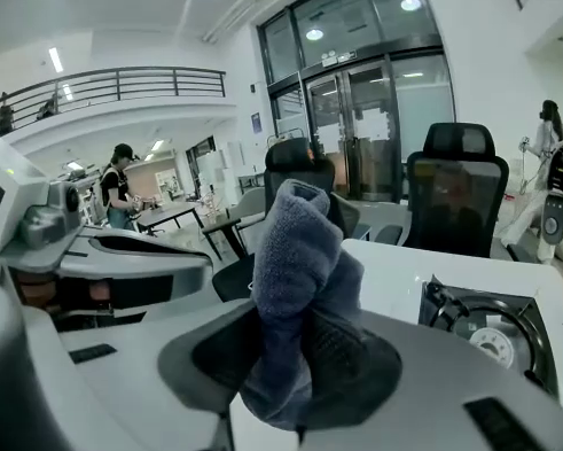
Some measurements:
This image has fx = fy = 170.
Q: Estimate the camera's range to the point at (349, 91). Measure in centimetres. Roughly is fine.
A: 242 cm
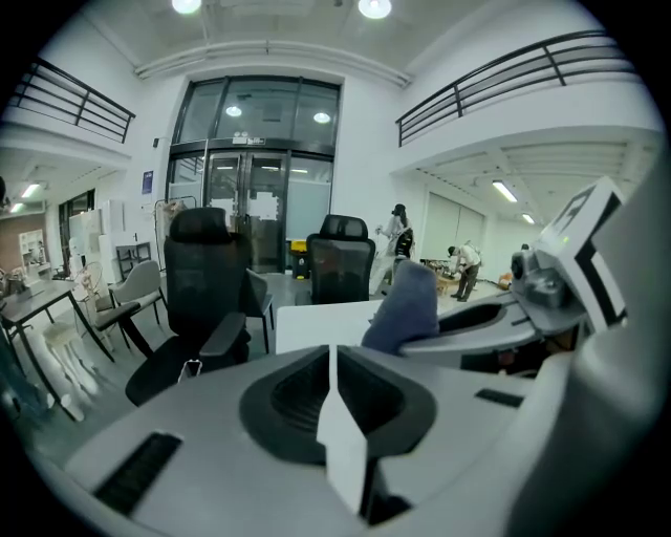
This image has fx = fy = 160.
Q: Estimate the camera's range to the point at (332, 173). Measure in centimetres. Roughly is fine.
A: 296 cm
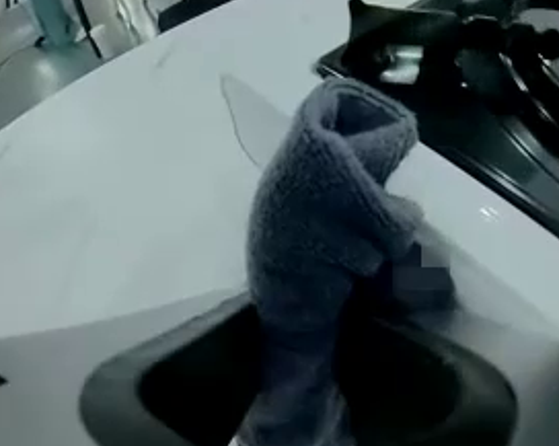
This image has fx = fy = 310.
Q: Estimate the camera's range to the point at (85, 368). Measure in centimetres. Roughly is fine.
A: 15 cm
